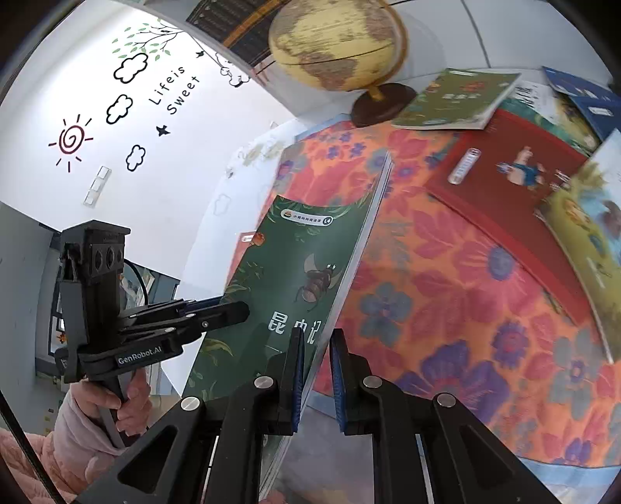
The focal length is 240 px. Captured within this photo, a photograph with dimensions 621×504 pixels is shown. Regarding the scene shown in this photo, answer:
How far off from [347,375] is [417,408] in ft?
0.097

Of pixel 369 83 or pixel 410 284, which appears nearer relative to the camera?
pixel 410 284

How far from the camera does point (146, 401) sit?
0.164 m

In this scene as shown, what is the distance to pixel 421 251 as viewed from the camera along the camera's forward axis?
0.759 feet

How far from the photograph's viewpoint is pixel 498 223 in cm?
17.4

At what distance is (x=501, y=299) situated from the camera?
0.535 ft

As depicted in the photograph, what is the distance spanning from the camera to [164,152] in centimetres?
119.1

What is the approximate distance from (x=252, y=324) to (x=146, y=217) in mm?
1432

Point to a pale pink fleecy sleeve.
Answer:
(74, 434)

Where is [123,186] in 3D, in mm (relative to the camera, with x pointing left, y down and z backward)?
(1148, -530, -1035)

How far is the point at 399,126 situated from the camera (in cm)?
29.3

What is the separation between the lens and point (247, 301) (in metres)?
0.204

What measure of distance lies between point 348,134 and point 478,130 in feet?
0.711

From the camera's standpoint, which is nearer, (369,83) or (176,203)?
(369,83)

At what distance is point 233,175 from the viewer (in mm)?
665

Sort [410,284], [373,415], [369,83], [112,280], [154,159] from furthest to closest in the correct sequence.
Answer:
[154,159] → [369,83] → [410,284] → [112,280] → [373,415]

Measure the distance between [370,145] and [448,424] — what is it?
0.364 metres

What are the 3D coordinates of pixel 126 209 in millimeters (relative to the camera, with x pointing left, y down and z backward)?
(1120, -387, -1073)
